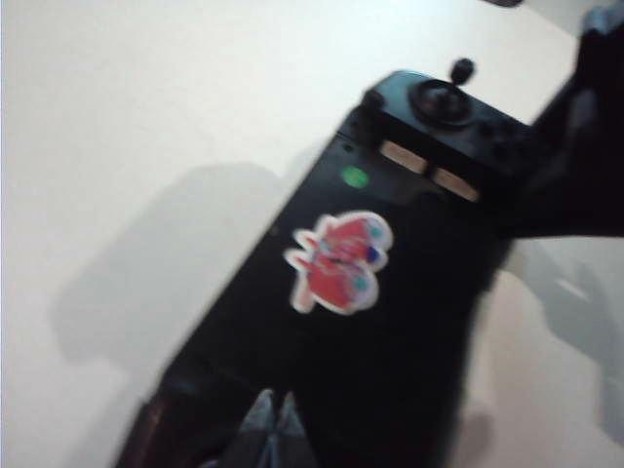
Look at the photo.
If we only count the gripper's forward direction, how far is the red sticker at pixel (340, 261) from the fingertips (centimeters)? 6.5
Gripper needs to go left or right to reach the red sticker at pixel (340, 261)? right
